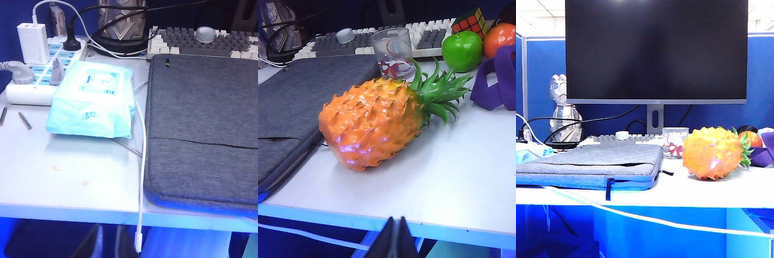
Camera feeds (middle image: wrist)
**the pineapple at <374, 123> vs the gray bag at <282, 117>, which is further away
Answer in a sentence.**
From the camera's viewpoint, the farther of the pineapple at <374, 123> and the gray bag at <282, 117> is the gray bag.

**the keyboard at <363, 41> vs the green apple at <463, 50>, which is further away
Answer in a sentence.**
From the camera's viewpoint, the farther of the keyboard at <363, 41> and the green apple at <463, 50> is the keyboard.

**Any idea how wide the green apple at <463, 50> is? Round it. Answer in a sentence.**
In reality, the green apple at <463, 50> is 8 centimeters wide.

